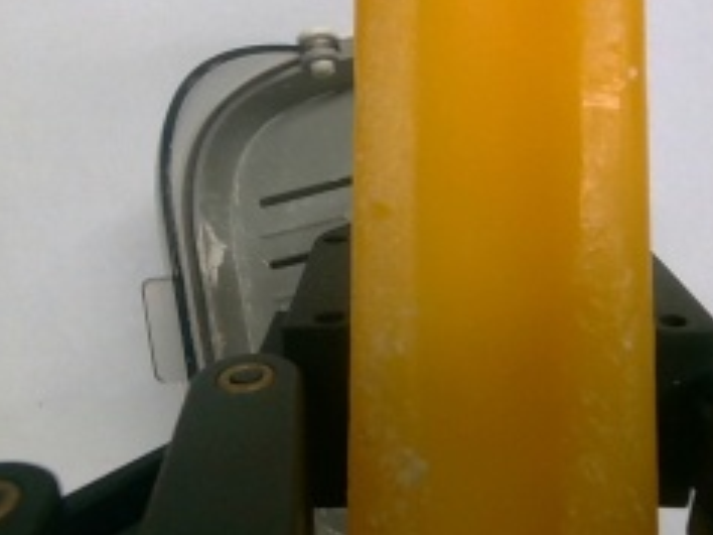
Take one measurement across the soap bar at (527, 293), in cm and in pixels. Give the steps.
Actual size: about 3.3 cm
Edges: (354, 293), (648, 293)
Apparent size = 648 - 354 = 294 px
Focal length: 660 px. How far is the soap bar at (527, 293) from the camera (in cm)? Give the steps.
Depth = focal length * actual size / apparent size = 660 * 3.3 / 294 = 7.4 cm
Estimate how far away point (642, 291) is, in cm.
7.3
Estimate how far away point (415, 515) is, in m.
0.07
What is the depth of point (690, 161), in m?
0.21
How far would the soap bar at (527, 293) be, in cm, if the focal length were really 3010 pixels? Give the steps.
Depth = focal length * actual size / apparent size = 3010 * 3.3 / 294 = 33.8 cm
